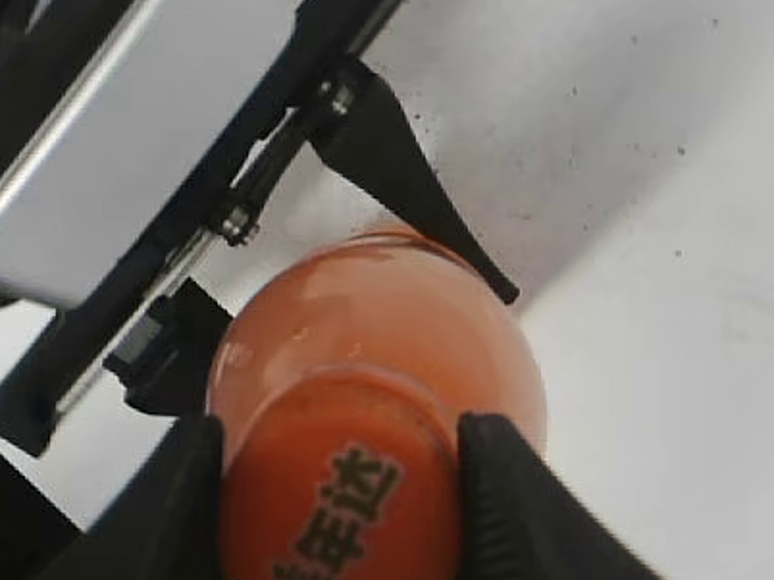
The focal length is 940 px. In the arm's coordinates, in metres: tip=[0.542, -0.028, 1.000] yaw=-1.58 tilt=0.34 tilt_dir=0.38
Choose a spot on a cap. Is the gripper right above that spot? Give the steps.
Cap: pixel (339, 523)
Where the gripper would land: (343, 490)
Gap right in the picture ≈ 0.001 m
Gap up in the picture ≈ 0.001 m
Picture right, in the arm's axes = (cos(yaw), sin(yaw)) = (cos(-1.58), sin(-1.58)) = (-0.009, -1.000)
Picture up, in the arm's axes = (-sin(yaw), cos(yaw)) = (1.000, -0.009)
Move = gap right * picture right + gap up * picture up = 0.001 * (-0.009, -1.000) + 0.001 * (1.000, -0.009) = (0.001, -0.001) m
Goal = tip + move = (0.542, -0.028) + (0.001, -0.001) = (0.543, -0.029) m
Distance to move = sqrt(0.001^2 + (-0.001)^2) = 0.001 m
Lined up (within 0.02 m)? 0.001 < 0.02, so yes
